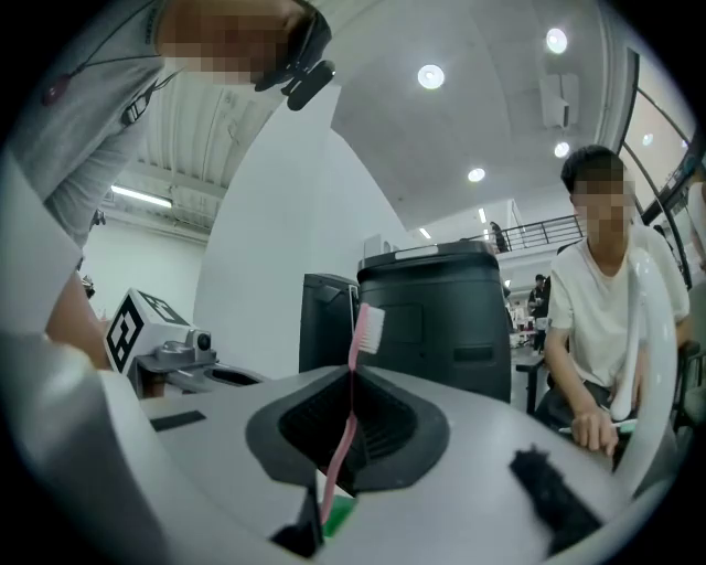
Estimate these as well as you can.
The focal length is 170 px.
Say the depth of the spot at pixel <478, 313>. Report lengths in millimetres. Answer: Estimated at 404 millimetres.
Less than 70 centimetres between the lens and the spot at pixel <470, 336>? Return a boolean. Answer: true
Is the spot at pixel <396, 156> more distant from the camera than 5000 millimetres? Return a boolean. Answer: false
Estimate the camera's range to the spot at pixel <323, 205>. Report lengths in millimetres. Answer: Approximately 1659 millimetres.
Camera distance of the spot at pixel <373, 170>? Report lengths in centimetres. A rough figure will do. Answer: Somewhere near 401 centimetres.
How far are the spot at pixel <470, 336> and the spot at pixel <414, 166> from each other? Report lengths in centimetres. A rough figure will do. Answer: My estimate is 484 centimetres.
